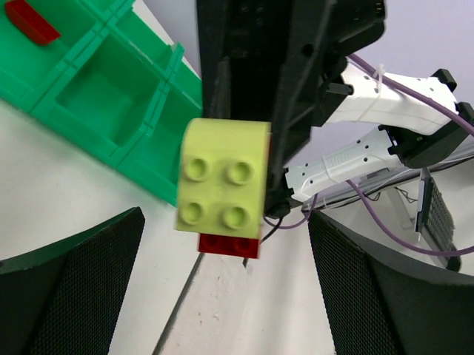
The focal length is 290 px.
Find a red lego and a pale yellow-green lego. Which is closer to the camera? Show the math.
Red lego: at (30, 22), depth ~ 39.3 cm
Pale yellow-green lego: at (224, 151), depth ~ 10.7 cm
Compare the depths: 10.7 < 39.3
Closer: pale yellow-green lego
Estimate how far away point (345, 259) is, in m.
0.099
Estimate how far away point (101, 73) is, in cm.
48.7
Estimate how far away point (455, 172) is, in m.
0.900
